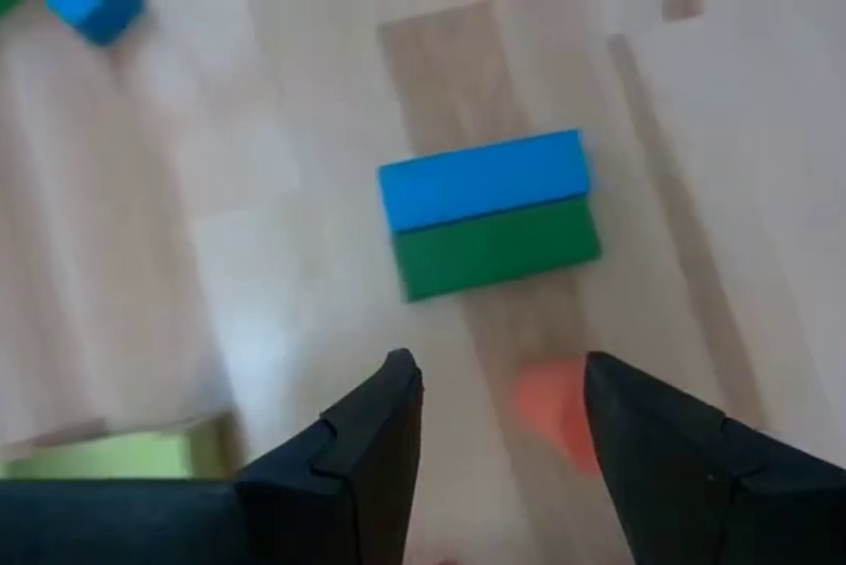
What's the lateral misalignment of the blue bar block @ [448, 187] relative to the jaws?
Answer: left by 0.5 in
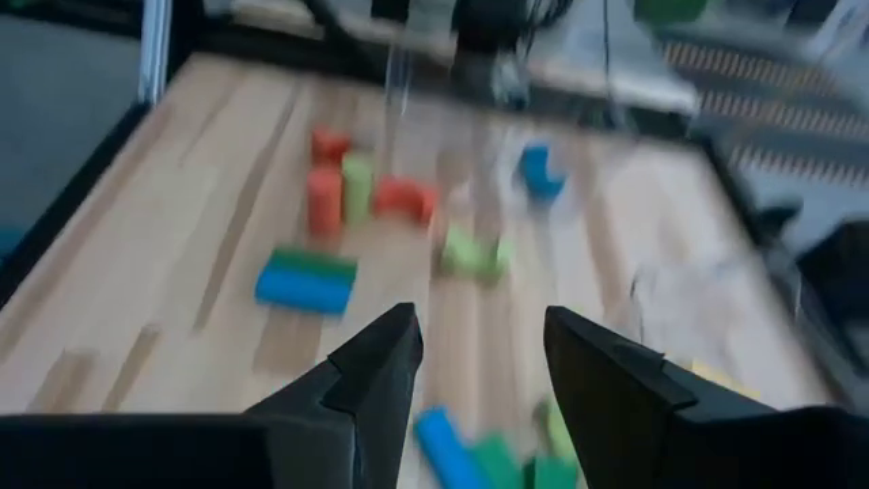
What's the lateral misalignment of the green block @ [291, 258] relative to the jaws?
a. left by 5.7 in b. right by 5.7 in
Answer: a
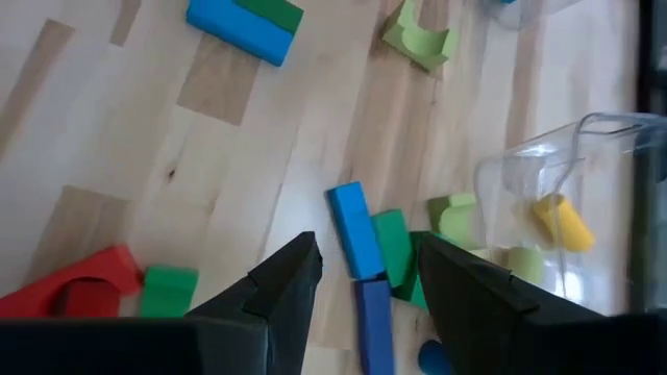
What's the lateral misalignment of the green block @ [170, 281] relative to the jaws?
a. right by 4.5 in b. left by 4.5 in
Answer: b
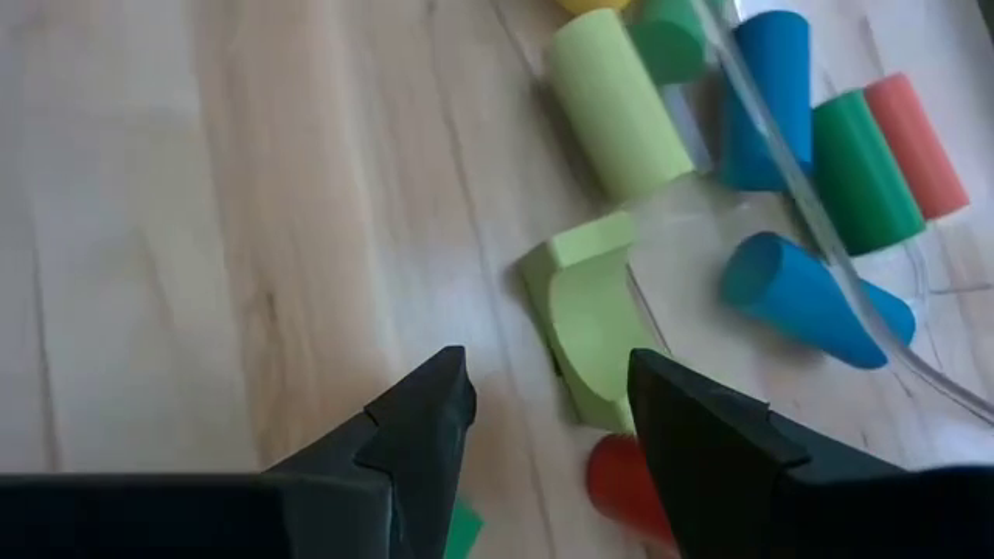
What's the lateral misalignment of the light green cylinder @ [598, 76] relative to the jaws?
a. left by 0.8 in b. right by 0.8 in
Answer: b
